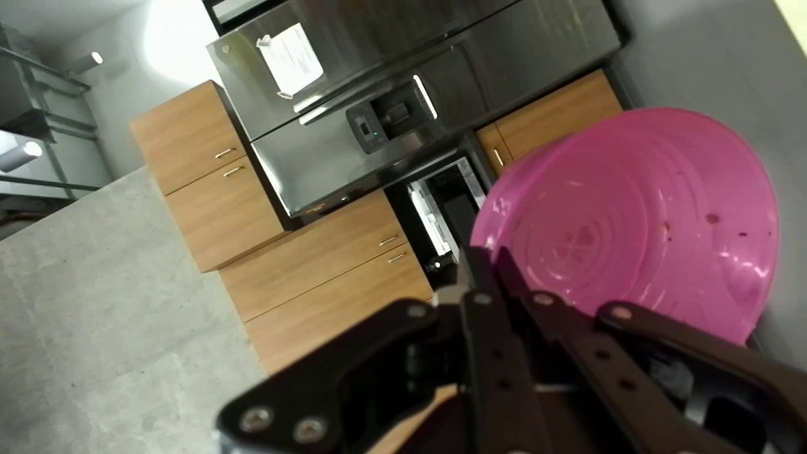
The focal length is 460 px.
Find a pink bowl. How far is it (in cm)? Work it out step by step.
Pixel: (630, 209)
Edges: (488, 195), (779, 237)
Apparent size = √((779 - 488)² + (237 - 195)²) = 294 px
Physical size ≈ 11.4 cm
Distance = focal length × physical size / apparent size = 460 × 11.4 / 294 = 17.8 cm
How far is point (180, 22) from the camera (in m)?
5.362
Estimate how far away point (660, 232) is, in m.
0.198
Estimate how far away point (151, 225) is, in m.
3.009
